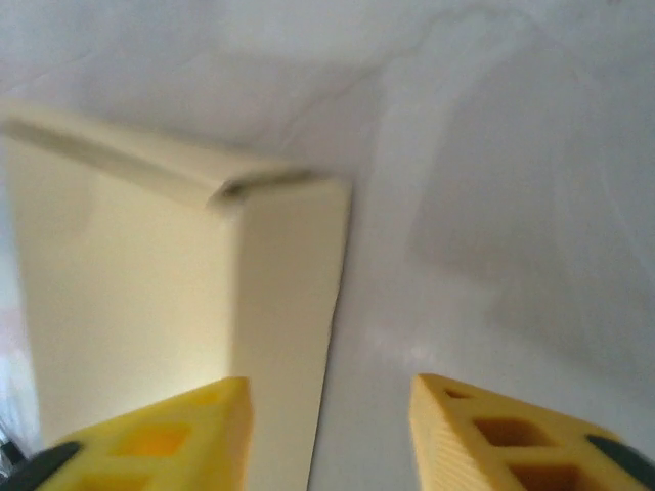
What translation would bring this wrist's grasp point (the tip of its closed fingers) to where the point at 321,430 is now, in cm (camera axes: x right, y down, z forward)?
(-0.2, 3.6, 6.2)

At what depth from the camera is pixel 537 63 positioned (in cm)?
9.1

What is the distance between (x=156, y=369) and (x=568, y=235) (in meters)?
0.13

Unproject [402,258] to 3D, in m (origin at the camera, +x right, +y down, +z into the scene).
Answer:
(0.024, 0.003, 0.120)

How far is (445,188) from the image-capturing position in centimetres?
10.9

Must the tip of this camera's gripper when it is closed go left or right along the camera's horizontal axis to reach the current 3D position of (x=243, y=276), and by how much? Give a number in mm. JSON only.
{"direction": "left", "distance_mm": 22}

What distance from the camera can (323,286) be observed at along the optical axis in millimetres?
128

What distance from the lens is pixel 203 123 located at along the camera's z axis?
0.519 ft

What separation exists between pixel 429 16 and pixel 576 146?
0.159 feet

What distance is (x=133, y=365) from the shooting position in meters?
0.14

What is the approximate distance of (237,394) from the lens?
83mm

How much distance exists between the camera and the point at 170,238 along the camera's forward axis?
11.1 cm

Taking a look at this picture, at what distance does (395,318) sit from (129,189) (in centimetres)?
9.0

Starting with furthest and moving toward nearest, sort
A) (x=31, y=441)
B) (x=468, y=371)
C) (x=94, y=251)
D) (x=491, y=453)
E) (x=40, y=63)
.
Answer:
(x=31, y=441) → (x=40, y=63) → (x=94, y=251) → (x=468, y=371) → (x=491, y=453)

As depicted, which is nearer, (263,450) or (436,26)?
(436,26)

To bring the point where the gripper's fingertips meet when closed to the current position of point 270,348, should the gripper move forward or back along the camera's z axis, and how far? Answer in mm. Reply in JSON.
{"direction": "forward", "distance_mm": 26}

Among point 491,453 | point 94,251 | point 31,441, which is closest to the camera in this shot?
point 491,453

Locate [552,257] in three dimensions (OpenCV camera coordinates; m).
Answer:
(0.056, 0.003, 0.097)

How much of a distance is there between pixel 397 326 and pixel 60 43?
8.74 inches

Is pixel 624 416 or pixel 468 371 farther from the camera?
pixel 468 371

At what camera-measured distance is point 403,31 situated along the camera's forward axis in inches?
4.18

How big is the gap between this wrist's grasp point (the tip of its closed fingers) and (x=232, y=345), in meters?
0.03

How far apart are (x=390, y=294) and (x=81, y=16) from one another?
0.647 ft

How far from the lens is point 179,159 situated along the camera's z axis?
0.385 feet

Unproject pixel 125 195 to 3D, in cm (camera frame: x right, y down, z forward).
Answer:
(-6.0, -1.5, 12.1)

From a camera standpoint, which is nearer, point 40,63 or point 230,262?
point 230,262
